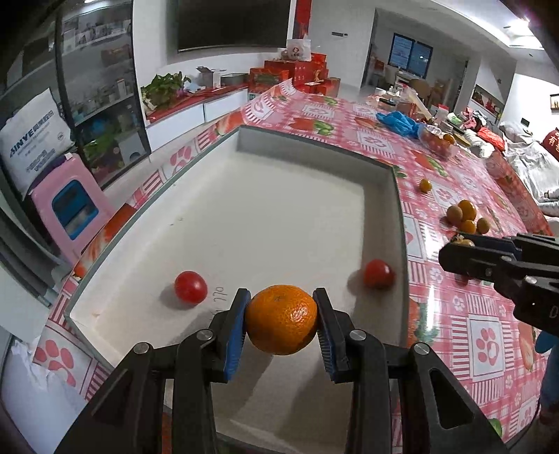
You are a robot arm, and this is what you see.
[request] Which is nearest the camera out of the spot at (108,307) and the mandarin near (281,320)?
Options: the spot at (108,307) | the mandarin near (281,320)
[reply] the mandarin near (281,320)
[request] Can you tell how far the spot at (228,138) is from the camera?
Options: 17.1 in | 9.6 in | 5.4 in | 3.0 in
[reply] 9.6 in
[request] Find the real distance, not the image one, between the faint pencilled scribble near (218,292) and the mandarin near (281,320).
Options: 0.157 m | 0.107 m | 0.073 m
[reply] 0.073 m
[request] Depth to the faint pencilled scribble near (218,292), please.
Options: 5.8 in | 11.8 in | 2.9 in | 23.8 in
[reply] 5.8 in
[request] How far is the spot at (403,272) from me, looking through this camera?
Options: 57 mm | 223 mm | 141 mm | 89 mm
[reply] 141 mm
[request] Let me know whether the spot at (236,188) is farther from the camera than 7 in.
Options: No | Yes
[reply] Yes
